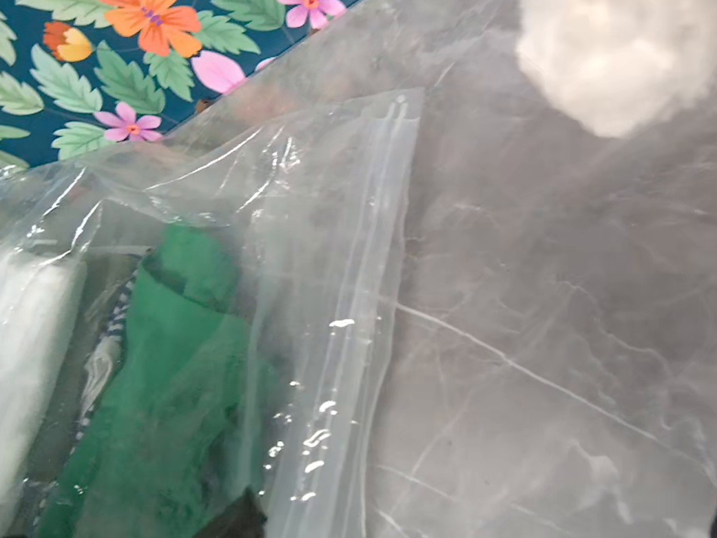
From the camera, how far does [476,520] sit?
0.211 metres

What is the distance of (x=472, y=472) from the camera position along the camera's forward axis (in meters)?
0.219

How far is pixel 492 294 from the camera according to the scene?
0.242 metres

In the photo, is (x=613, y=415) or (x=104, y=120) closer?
(x=613, y=415)

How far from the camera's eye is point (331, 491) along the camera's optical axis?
26.6cm

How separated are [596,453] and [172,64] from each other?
1.570ft

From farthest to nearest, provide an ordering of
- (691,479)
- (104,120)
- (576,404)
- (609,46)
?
(104,120), (576,404), (691,479), (609,46)

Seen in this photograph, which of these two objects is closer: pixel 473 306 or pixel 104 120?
pixel 473 306

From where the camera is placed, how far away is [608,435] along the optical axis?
0.607ft

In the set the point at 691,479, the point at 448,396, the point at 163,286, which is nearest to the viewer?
the point at 691,479

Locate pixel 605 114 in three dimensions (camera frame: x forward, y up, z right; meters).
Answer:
(0.133, 0.046, 0.079)

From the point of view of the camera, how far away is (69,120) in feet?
1.794

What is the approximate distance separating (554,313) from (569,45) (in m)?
0.127

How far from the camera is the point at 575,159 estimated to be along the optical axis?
0.774ft

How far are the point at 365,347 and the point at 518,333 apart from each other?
0.316 ft

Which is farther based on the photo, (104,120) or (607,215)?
(104,120)

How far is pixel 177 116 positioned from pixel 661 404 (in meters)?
0.518

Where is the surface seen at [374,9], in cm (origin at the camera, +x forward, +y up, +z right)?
(40.2, 20.8, 1.7)

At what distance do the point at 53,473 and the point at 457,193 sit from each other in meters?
0.323

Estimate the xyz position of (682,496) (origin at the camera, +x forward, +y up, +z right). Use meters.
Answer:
(0.161, -0.085, 0.129)

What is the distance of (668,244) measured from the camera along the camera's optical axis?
7.55 inches

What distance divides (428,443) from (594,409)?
87mm

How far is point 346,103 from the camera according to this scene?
376 mm
